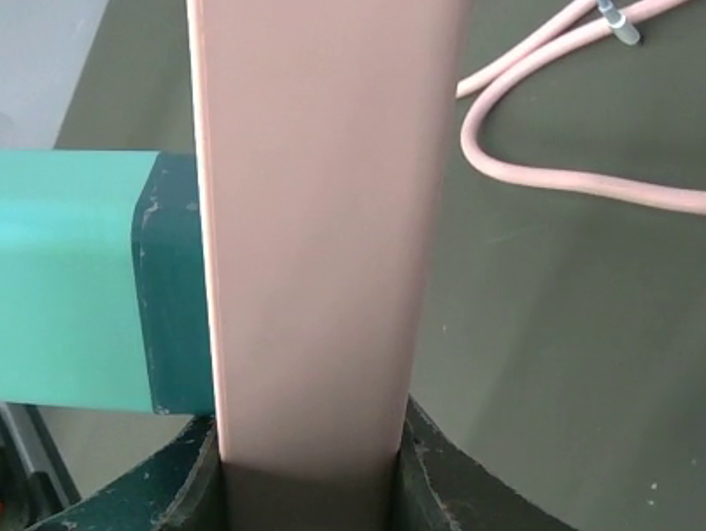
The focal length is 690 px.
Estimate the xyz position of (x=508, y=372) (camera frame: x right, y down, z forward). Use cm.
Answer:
(6.2, 4.3, 27.2)

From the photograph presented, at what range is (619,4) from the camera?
28.3cm

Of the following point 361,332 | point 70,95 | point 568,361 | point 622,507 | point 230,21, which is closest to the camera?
point 230,21

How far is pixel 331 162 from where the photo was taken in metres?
0.073

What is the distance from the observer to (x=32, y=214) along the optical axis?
0.323 feet

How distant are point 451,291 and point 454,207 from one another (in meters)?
0.040

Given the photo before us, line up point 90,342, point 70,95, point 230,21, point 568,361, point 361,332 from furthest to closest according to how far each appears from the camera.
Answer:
point 70,95, point 568,361, point 90,342, point 361,332, point 230,21

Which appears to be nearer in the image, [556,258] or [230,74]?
[230,74]

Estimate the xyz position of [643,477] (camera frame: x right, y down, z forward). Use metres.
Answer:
(0.096, 0.070, 0.223)

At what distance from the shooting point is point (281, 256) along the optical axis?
0.079 meters

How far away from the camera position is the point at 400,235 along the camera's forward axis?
0.257 feet

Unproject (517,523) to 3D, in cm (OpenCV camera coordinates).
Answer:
(1.9, 2.9, 7.7)

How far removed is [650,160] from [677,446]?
0.102 m

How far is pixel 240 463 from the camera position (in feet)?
0.323

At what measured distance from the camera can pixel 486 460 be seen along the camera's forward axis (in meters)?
0.267

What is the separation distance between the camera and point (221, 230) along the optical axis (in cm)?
7.7

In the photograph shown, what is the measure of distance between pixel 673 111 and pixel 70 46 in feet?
2.576

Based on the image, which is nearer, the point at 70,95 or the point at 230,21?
the point at 230,21

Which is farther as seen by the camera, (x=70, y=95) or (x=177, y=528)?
(x=70, y=95)

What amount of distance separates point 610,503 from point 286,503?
182 millimetres

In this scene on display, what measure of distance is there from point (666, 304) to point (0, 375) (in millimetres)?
206

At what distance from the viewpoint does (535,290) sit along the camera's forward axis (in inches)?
10.79

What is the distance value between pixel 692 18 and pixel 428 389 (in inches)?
6.90
